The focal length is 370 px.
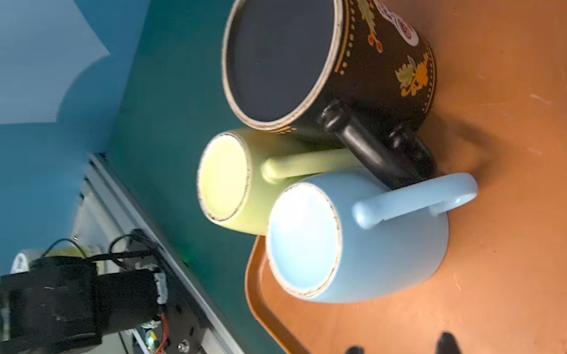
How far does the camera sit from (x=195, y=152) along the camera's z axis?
19.99 inches

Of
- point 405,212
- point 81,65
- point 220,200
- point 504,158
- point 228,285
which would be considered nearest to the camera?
point 405,212

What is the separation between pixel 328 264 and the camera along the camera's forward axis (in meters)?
0.191

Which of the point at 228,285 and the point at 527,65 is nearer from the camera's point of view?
the point at 527,65

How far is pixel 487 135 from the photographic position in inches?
8.86

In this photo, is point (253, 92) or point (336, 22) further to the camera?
point (253, 92)

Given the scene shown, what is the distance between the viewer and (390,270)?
0.672 feet

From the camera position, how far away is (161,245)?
537mm

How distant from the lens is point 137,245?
1.856 ft

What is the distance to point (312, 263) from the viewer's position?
19.8 centimetres

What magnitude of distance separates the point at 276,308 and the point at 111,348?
365 mm

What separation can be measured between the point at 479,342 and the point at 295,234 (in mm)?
143

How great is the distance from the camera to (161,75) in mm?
594

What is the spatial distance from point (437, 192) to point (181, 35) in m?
0.473

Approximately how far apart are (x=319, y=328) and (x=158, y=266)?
10.42 inches

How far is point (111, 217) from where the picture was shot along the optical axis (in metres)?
0.662

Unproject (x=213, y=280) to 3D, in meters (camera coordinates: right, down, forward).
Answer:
(-0.073, 0.109, 0.458)

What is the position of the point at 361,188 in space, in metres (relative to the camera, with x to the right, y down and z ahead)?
(0.046, 0.006, 0.207)

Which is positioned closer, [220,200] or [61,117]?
[220,200]

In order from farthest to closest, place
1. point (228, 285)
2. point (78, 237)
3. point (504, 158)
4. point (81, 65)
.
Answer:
point (78, 237) > point (81, 65) > point (228, 285) > point (504, 158)

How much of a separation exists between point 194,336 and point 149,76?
0.367 meters

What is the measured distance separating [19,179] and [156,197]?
0.820ft

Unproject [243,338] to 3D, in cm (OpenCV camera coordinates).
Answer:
(-3.6, 15.6, 41.0)
